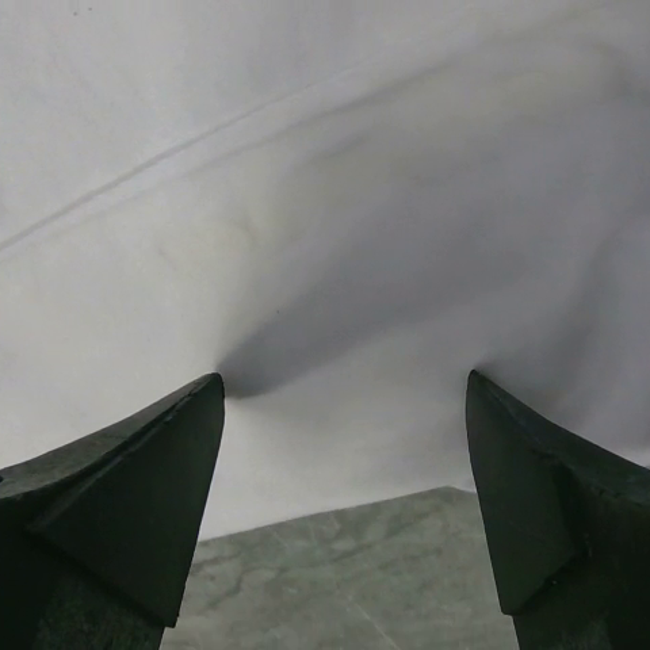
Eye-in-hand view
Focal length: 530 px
Fingertips: closer than 11 centimetres to the white t-shirt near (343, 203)?
yes
